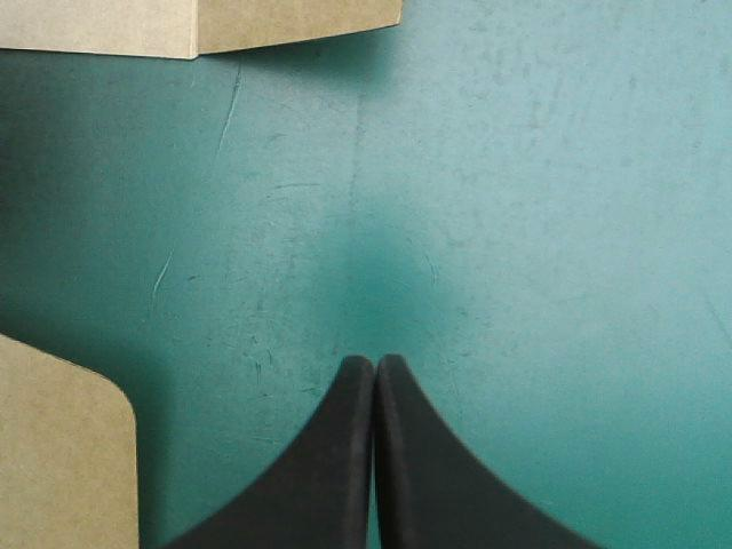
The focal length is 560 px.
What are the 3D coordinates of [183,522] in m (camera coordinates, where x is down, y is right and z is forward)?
(0.117, -0.077, 0.243)

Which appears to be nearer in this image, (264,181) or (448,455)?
(448,455)

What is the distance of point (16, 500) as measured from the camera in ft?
0.752

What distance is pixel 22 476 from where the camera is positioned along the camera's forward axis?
227 millimetres

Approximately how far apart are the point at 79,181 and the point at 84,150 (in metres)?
0.013

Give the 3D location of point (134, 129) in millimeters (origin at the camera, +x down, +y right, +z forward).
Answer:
(-49, -96, 236)

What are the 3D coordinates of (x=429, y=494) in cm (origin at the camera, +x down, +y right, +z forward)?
(3.1, 0.8, 7.0)

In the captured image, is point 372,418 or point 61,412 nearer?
point 372,418

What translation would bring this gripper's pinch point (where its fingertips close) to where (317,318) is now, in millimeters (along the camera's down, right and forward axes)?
(-2, -21, 116)

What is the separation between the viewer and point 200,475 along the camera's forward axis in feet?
0.794

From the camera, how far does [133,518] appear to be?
0.224m

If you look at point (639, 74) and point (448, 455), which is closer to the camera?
point (448, 455)

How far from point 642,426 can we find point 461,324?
0.280 feet

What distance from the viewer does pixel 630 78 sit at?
23.1cm

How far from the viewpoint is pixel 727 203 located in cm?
23.2

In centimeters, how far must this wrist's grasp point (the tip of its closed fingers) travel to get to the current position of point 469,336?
12.3

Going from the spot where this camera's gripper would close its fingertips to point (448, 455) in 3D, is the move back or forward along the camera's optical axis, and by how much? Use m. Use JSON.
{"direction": "back", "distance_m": 0.041}

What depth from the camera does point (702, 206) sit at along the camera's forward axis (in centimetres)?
23.2

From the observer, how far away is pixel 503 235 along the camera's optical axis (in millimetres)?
235

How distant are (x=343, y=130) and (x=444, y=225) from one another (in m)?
0.058

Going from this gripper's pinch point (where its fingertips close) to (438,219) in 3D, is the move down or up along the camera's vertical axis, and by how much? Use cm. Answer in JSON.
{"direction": "up", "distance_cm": 4.4}

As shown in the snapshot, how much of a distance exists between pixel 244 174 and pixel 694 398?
0.208 m

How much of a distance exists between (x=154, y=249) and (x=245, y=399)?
0.074 meters

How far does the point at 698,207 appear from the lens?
232mm

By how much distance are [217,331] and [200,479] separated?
0.064m
